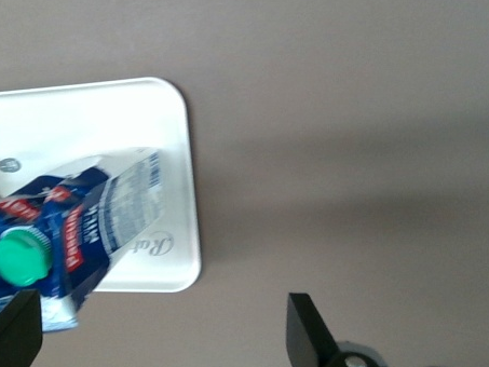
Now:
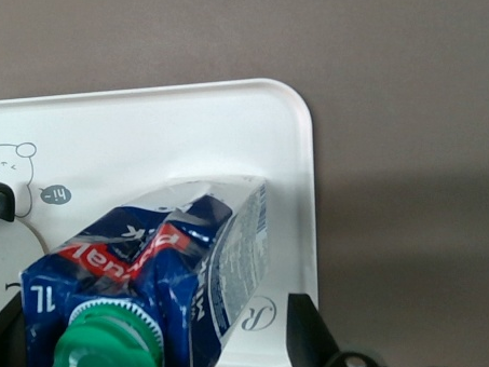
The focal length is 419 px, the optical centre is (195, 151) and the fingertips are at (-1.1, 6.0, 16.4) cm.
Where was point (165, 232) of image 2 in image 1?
[55, 191]
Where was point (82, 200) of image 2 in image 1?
[30, 168]
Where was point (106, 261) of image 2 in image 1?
[25, 208]
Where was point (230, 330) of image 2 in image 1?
[121, 250]
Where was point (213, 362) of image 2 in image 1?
[103, 268]
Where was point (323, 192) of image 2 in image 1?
[198, 157]
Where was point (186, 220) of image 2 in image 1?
[72, 183]
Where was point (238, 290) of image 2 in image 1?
[129, 225]
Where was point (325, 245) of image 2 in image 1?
[202, 194]
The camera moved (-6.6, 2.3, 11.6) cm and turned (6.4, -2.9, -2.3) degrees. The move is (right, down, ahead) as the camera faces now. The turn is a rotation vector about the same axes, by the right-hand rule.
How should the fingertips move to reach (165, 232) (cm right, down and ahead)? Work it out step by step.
Same point in image 1: (55, 191)
Lens distortion: small
With the camera's turn undone = (55, 191) rotated by (-6.4, 2.9, 2.3) degrees = (74, 233)
Disparity in x = 74 - 165 = -91 px
Pixels from centre = 74 - 195 = -121 px
Depth = (focal length * move right - pixels from centre * move ahead) / disparity = (419 * (-6.6) - (-121) * 11.6) / (-91) = (-2765.4 - (-1403.6)) / (-91) = -1361.8 / (-91) = 15.0 cm
Right of the camera = (x - centre x) * depth / focal length = (165 - 195) * 15.0 / 419 = -1.1 cm
Down from the camera = (y - centre y) * depth / focal length = (232 - 151) * 15.0 / 419 = 2.9 cm
Offset = (right, down, depth) - fingertips = (-1.1, 2.9, 15.0) - (-1.1, 6.0, 16.4) = (0.0, -3.1, -1.4) cm
Between the fingers? no
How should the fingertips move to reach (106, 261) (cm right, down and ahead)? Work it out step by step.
Same point in image 1: (25, 208)
Lens distortion: small
With the camera's turn undone = (25, 208) rotated by (-6.4, 2.9, 2.3) degrees = (43, 248)
Disparity in x = 43 - 106 = -63 px
Pixels from centre = 43 - 195 = -152 px
Depth = (focal length * move right - pixels from centre * move ahead) / disparity = (419 * (-6.6) - (-152) * 11.6) / (-63) = (-2765.4 - (-1763.2)) / (-63) = -1002.2 / (-63) = 15.9 cm
Right of the camera = (x - centre x) * depth / focal length = (106 - 195) * 15.9 / 419 = -3.4 cm
Down from the camera = (y - centre y) * depth / focal length = (261 - 151) * 15.9 / 419 = 4.2 cm
Offset = (right, down, depth) - fingertips = (-3.4, 4.2, 15.9) - (-1.1, 6.0, 16.4) = (-2.3, -1.8, -0.5) cm
Between the fingers? no
